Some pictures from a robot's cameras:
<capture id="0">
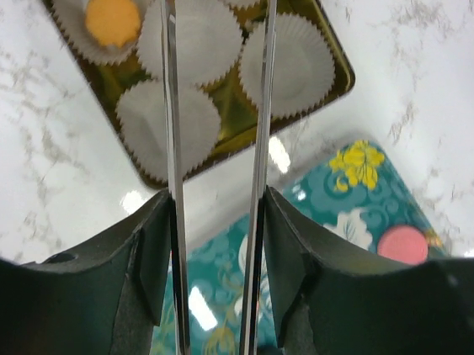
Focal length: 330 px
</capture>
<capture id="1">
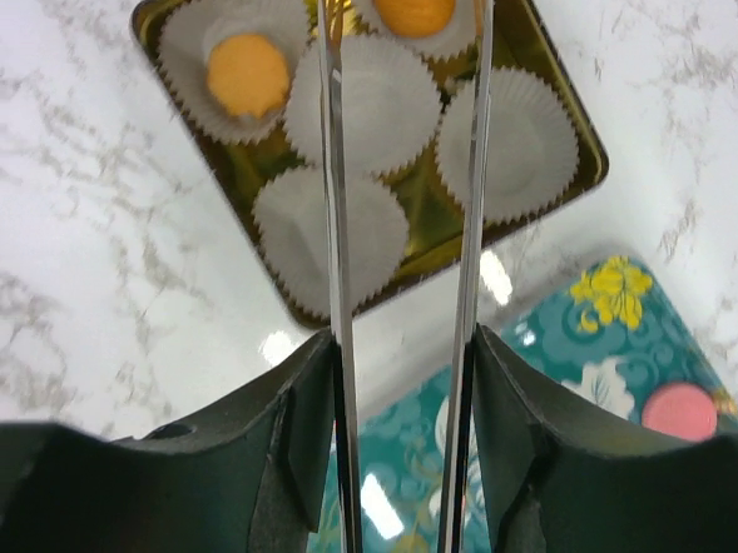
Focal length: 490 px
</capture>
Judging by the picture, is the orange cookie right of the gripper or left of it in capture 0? Left.
